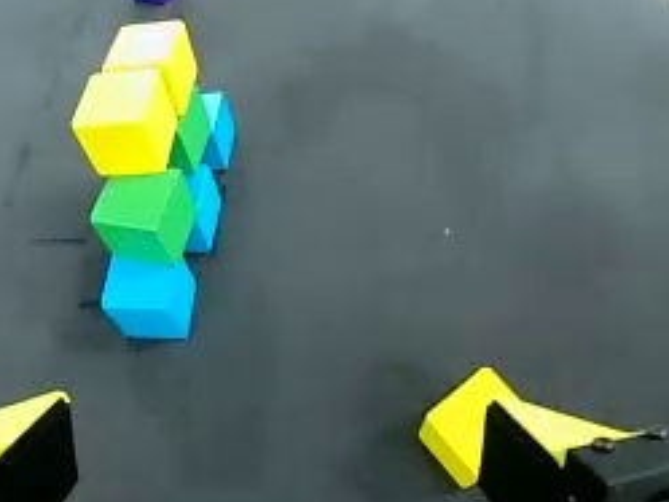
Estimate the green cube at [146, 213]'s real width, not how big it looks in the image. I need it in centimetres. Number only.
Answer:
4.1
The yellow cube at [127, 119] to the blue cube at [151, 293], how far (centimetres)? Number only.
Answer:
7.1
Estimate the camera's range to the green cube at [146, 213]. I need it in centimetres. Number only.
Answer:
21.4
